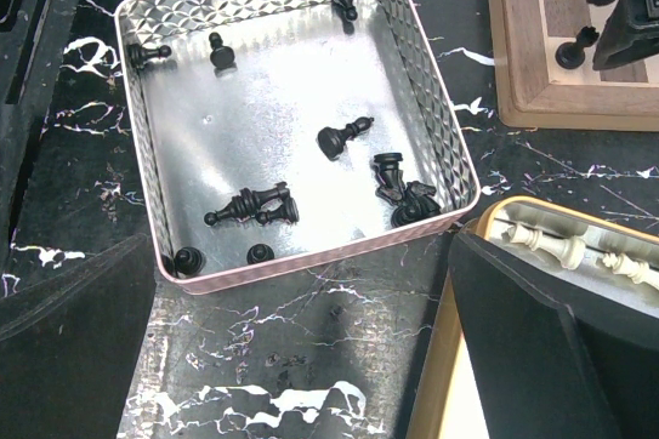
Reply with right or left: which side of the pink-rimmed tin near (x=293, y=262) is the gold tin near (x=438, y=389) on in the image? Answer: Right
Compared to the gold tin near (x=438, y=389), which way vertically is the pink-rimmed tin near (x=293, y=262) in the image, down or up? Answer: Up
